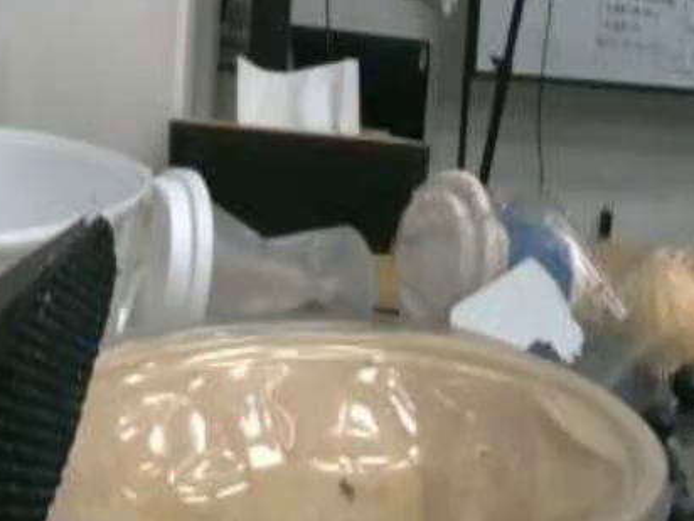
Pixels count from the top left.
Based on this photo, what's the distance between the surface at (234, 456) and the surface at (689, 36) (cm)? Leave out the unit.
269.9
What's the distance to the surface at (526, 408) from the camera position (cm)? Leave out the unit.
29.6
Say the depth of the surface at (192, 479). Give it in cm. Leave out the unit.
27.2
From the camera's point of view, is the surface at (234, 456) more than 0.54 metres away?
No.
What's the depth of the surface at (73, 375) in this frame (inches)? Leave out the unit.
4.2
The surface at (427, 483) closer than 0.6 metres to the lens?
Yes.
